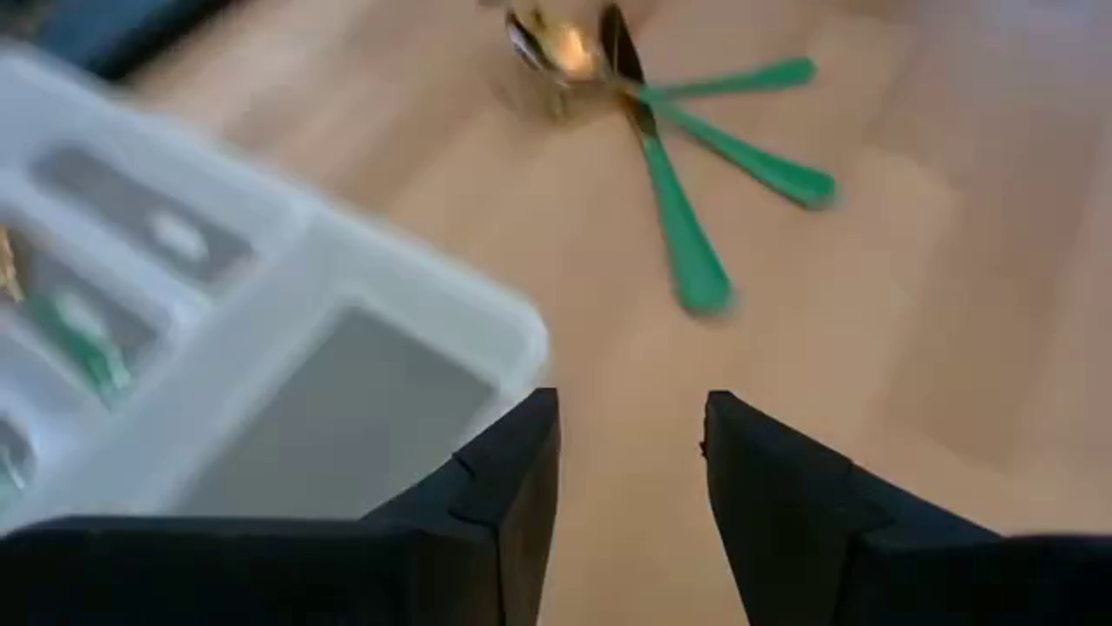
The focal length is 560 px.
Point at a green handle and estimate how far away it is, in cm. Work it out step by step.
Pixel: (789, 72)
Edge pixels: (655, 98), (815, 68)
Size in the image = sqrt((815 - 655)^2 + (98 - 68)^2) = 163 px
Actual size: about 8.8 cm
Depth = focal length * actual size / size in the image = 560 * 8.8 / 163 = 30.2 cm
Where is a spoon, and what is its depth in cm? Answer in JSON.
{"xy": [553, 46], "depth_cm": 30.2}
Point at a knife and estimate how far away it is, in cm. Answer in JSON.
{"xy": [701, 277], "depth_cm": 24.0}
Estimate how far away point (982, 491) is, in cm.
18.7
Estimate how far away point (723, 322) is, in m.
0.229
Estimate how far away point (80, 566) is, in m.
0.036
